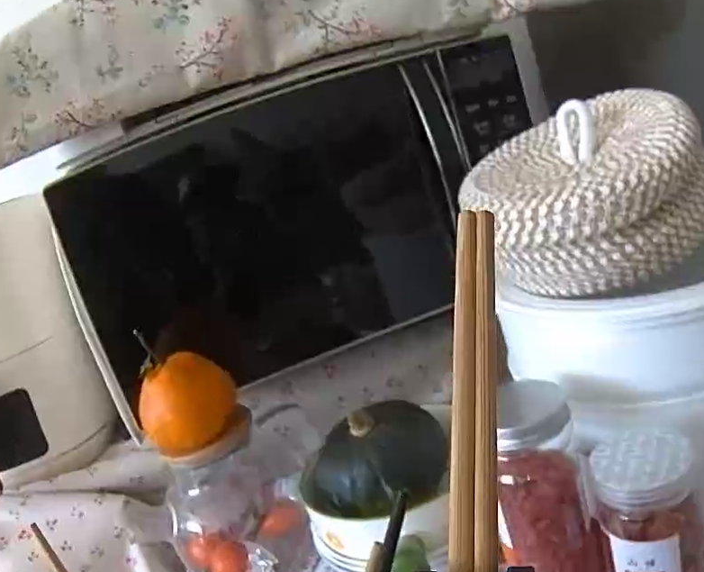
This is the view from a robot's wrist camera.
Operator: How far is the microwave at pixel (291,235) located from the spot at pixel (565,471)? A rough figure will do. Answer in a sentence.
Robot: The estimated distance from the spot at pixel (565,471) to the microwave at pixel (291,235) is 0.34 m.
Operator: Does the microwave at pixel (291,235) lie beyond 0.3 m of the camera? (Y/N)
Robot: Y.
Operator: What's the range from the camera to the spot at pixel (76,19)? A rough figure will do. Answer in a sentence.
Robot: From the lens, the spot at pixel (76,19) is about 0.51 m away.
